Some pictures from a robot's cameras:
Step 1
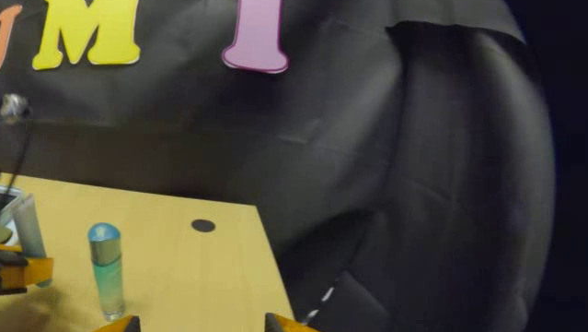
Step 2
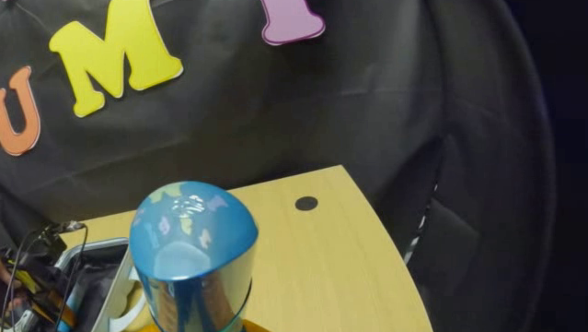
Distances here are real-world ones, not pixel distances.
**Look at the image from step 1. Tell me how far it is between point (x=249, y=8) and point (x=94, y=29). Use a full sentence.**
A straight line from point (x=249, y=8) to point (x=94, y=29) would be 40.1 cm long.

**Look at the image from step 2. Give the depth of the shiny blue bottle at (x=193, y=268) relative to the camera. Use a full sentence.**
From where the picture was taken, the shiny blue bottle at (x=193, y=268) is about 6.0 cm away.

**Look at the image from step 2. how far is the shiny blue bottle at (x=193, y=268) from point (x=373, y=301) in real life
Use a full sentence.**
The distance separating point (x=373, y=301) and the shiny blue bottle at (x=193, y=268) is roughly 47.3 cm.

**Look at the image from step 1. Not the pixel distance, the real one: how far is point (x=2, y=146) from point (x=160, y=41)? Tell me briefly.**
The distance separating point (x=2, y=146) and point (x=160, y=41) is roughly 59.3 cm.

